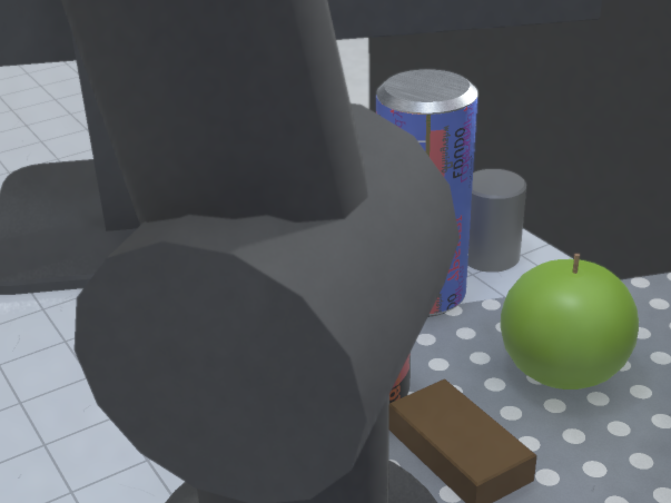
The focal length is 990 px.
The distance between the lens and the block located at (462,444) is 0.459 metres.
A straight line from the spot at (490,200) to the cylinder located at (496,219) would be 0.013 metres long.
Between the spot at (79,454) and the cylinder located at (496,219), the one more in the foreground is the spot at (79,454).
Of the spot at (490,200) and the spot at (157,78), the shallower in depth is the spot at (157,78).
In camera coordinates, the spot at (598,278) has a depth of 0.495 metres.
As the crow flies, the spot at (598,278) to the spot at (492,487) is 0.121 metres.
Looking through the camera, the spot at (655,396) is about 0.513 metres away.
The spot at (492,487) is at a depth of 0.444 metres.
